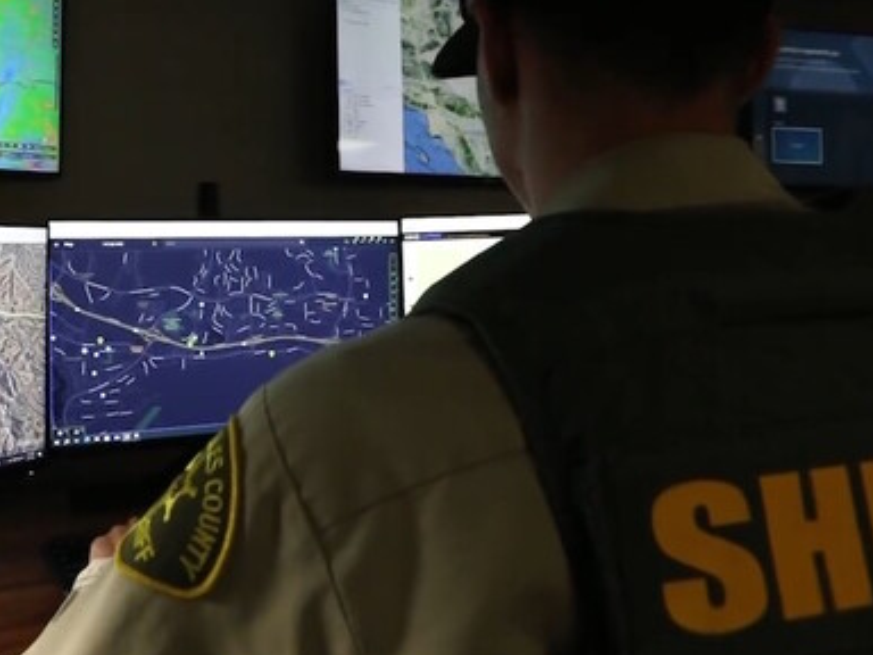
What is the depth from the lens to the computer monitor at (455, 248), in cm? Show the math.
Edge pixels: (402, 309), (528, 216)
Actual span parallel to the image plane ≈ 26.8 cm
Apparent span = √((528 − 402)² + (309 − 216)²) = 157 px
Focal length ≈ 910 px
Depth = focal length × actual span / apparent span = 910 × 26.8 / 157 = 155.3 cm
